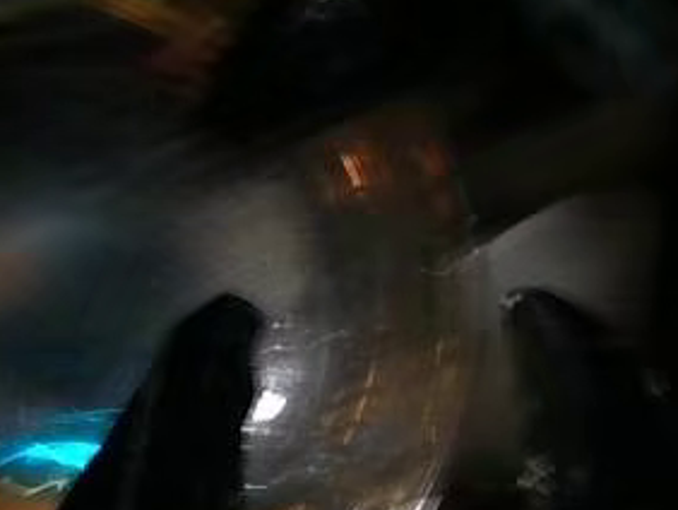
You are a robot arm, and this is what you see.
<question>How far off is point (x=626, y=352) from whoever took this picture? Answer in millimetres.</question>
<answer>approximately 99 mm</answer>
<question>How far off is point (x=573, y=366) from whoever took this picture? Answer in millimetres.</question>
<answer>approximately 93 mm</answer>
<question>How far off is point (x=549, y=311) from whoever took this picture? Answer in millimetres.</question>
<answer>approximately 107 mm</answer>
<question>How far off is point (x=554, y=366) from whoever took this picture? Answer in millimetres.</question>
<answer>approximately 96 mm</answer>
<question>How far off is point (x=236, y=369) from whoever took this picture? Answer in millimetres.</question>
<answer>approximately 94 mm</answer>
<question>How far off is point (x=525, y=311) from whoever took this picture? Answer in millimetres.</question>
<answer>approximately 110 mm</answer>
